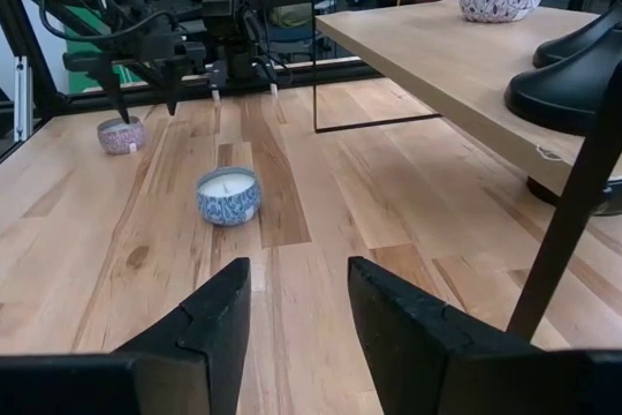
* **the blue patterned cup at (x=228, y=188) est. width:** 59 mm.
